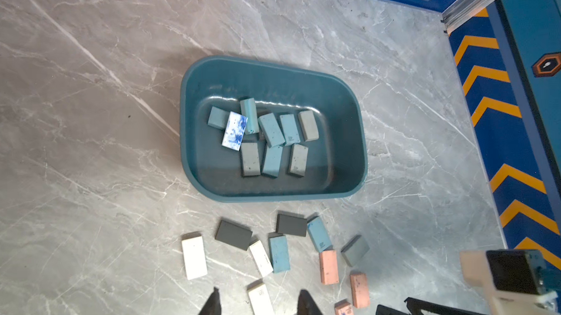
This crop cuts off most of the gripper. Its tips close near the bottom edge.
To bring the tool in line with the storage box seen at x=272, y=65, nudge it right.
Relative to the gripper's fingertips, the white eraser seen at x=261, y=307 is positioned 0.1 cm right, 16.8 cm down and 11.2 cm forward.
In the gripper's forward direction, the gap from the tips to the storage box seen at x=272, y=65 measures 24.2 cm.
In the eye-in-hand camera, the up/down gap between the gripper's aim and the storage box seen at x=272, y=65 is 9.3 cm up.
